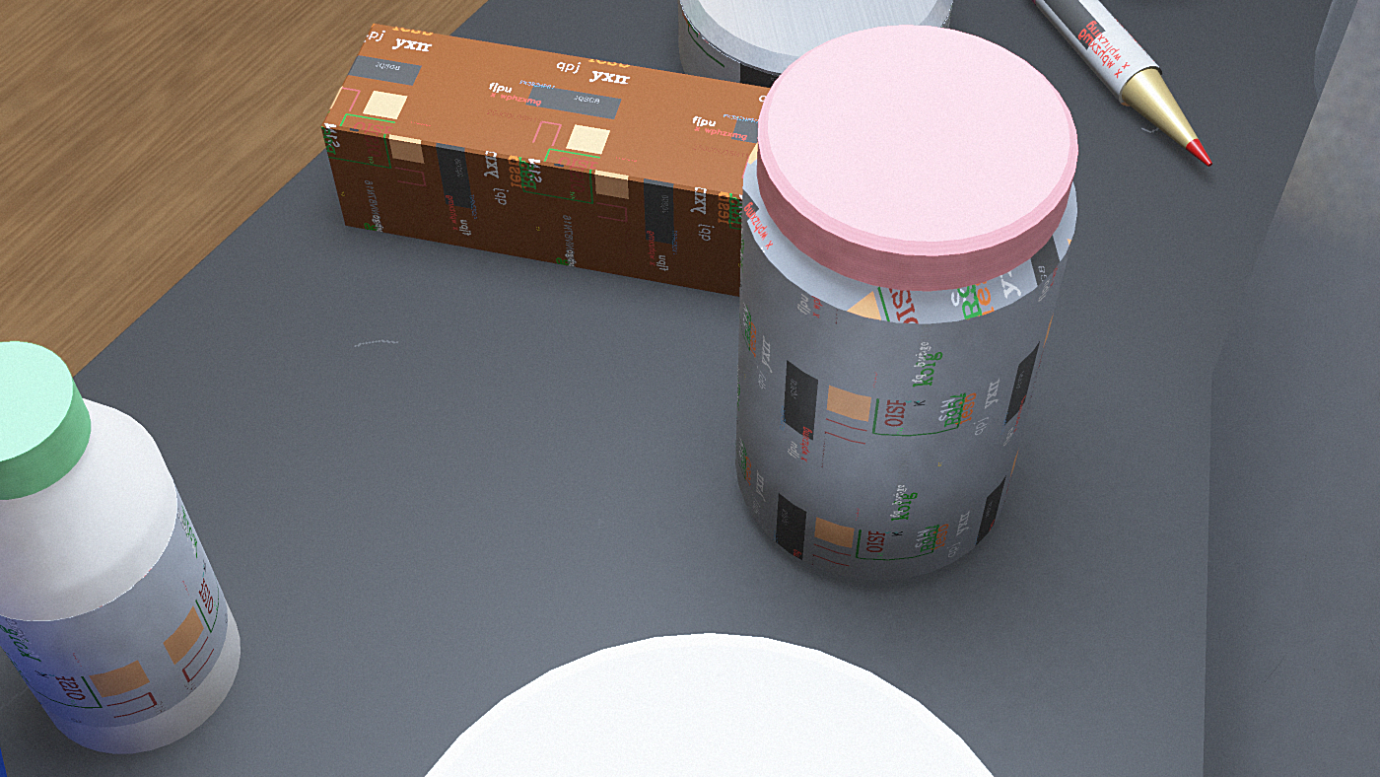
the point at <1345, 1> camera range - 52.6 cm
camera distance difference the point at <1089, 675> vs the point at <92, 539> - 7.3 cm
less depth (the point at <522, 197> vs the jar located at <897, 294>) - the jar located at <897, 294>
line length the jar located at <897, 294> to the point at <92, 539> - 17.3 cm
